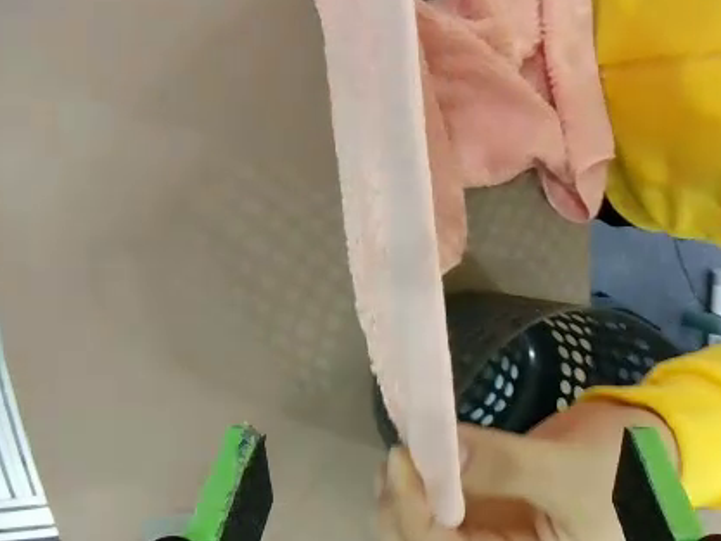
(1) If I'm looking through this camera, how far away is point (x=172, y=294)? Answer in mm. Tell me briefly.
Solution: 536 mm from the camera.
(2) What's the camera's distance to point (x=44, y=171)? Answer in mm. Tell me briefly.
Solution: About 487 mm from the camera.
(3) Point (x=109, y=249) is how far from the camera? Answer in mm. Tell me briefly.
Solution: Maybe 514 mm.
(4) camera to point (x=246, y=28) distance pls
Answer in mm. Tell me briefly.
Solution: Roughly 514 mm.
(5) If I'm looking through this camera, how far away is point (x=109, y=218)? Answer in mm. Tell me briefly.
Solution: Roughly 510 mm.
